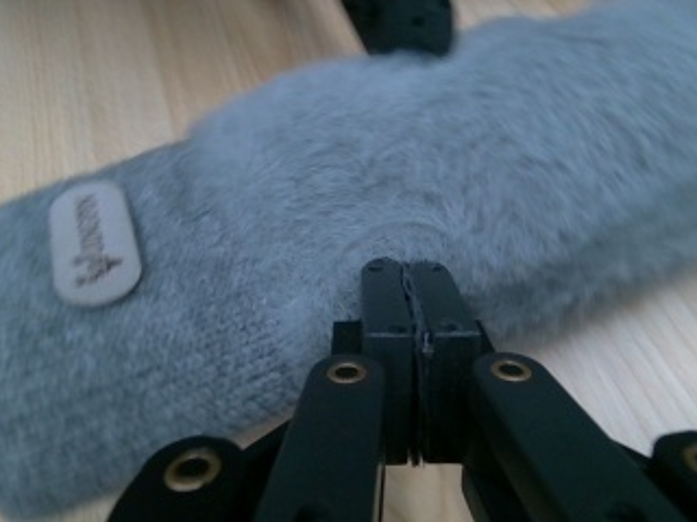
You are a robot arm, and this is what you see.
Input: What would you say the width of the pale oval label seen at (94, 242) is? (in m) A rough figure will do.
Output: approximately 0.02 meters
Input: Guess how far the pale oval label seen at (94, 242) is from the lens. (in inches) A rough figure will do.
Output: approximately 5 inches
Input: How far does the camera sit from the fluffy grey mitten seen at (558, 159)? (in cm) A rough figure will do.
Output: approximately 11 centimeters
